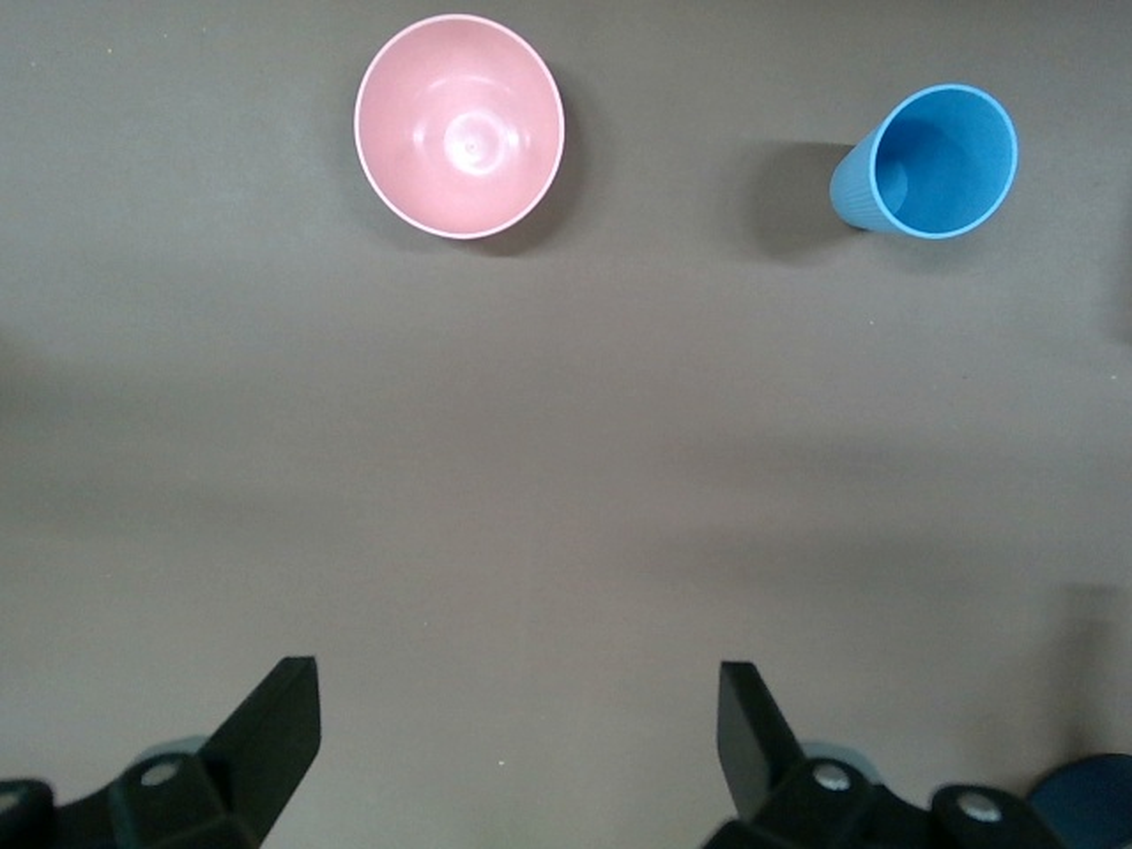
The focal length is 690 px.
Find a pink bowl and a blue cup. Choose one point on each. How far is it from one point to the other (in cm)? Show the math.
Pink bowl: at (457, 114), depth: about 47.2 cm
Blue cup: at (929, 175), depth: about 45.4 cm
Offset in the image plane: about 32.2 cm
Depth offset = 47.2 - 45.4 = 1.8 cm
Distance = sqrt(offset in the image plane^2 + depth offset^2) = sqrt(32.2^2 + 1.8^2) = 32.3 cm
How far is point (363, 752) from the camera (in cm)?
59.3
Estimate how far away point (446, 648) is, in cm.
57.0
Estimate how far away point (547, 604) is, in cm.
55.9
